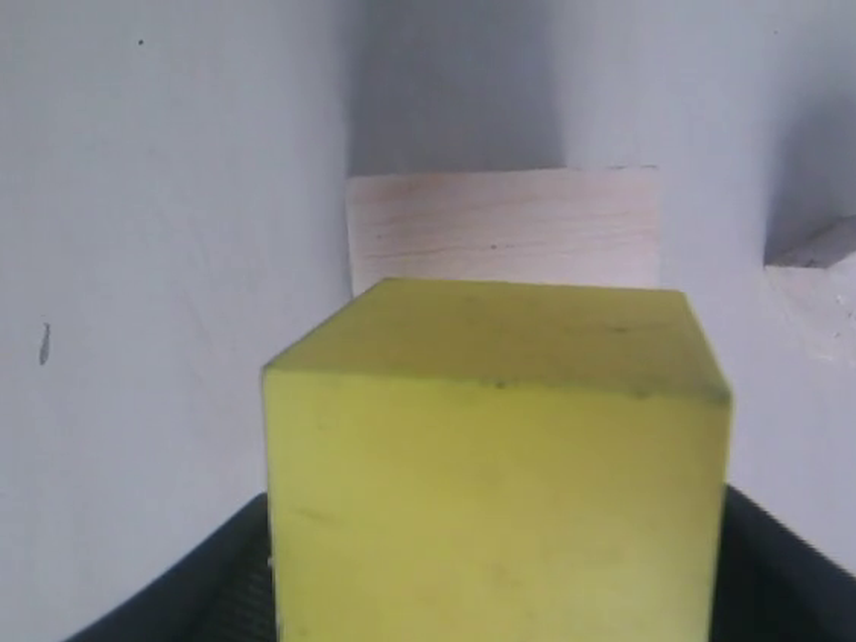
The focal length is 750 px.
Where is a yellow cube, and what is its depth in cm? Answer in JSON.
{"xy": [497, 455], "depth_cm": 9.5}
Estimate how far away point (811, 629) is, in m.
0.080
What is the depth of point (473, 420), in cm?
9.4
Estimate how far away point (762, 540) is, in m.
0.097
